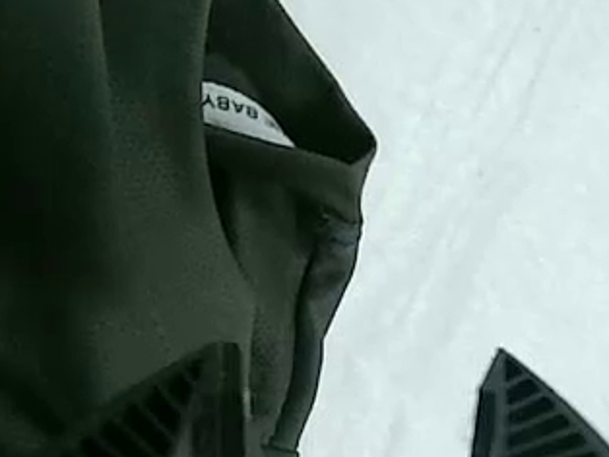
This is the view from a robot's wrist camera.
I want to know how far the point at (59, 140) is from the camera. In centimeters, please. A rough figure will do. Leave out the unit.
15
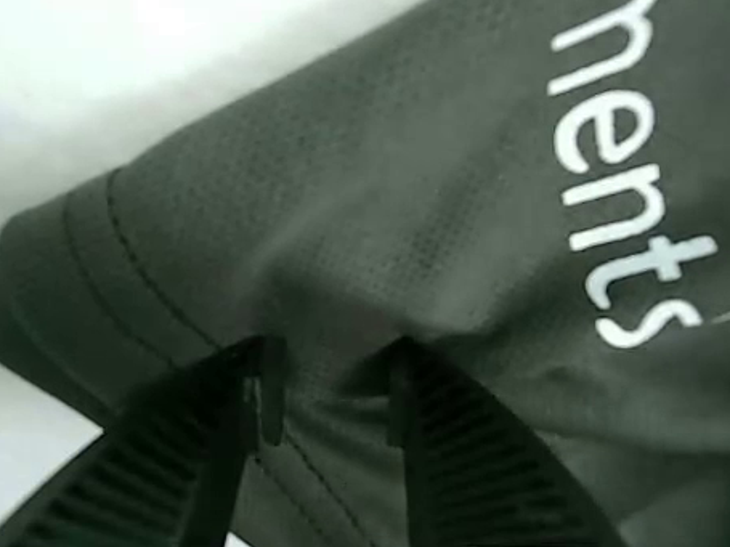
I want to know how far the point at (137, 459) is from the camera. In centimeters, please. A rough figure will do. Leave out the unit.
9
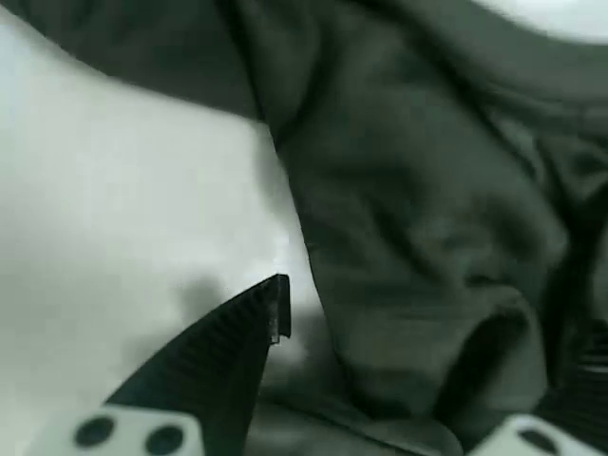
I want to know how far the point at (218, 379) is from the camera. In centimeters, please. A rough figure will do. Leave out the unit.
9
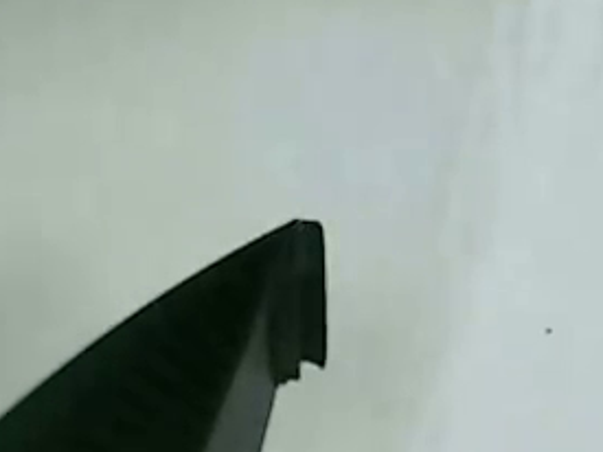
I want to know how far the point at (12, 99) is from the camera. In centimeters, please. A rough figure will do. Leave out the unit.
18
